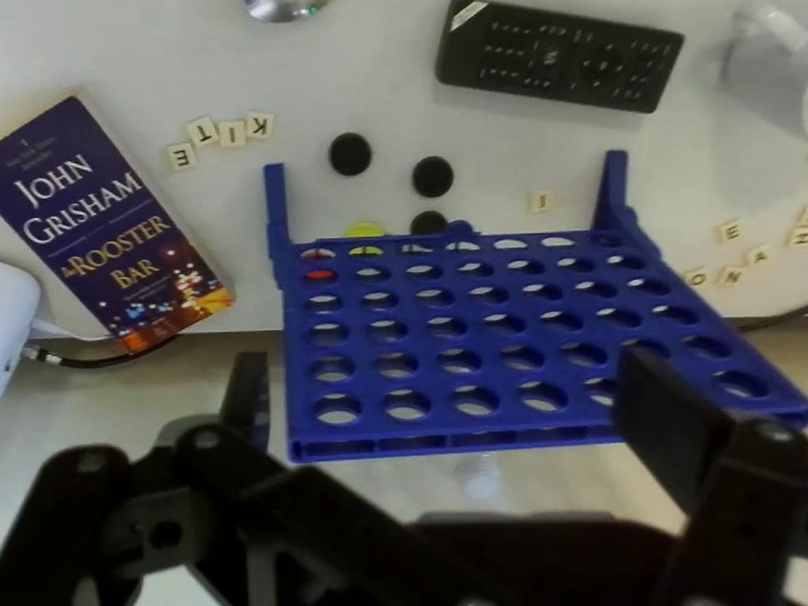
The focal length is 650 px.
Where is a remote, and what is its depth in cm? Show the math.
Pixel: (558, 56)
Edges: (441, 38), (669, 76)
Size in pixels = √((669 − 441)² + (76 − 38)²) = 231 px
True size ≈ 16.4 cm
Depth = focal length × true size / size in pixels = 650 × 16.4 / 231 = 46.1 cm
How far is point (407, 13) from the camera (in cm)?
43.6
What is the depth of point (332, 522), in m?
0.087
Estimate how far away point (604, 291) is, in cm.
39.6
